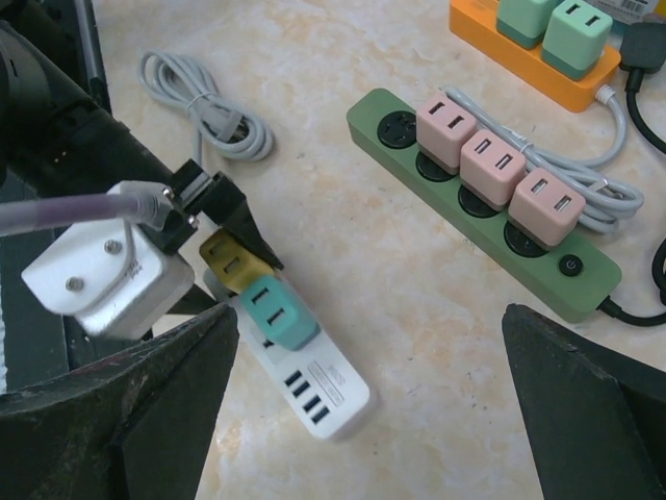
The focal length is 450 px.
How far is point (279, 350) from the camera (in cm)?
31.3
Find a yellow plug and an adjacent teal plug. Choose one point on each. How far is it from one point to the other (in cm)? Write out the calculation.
Yellow plug: pixel (238, 268), depth ≈ 29.1 cm
Adjacent teal plug: pixel (575, 39), depth ≈ 32.8 cm
Gap across the image ≈ 28.8 cm
Depth gap = 32.8 − 29.1 = 3.7 cm
Straight-line distance = √(gap across the image² + depth gap²) = √(28.8² + 3.7²) = 29.0 cm
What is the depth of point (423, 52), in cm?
43.0
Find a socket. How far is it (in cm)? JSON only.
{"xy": [572, 292], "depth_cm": 30.3}
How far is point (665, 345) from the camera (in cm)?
31.0
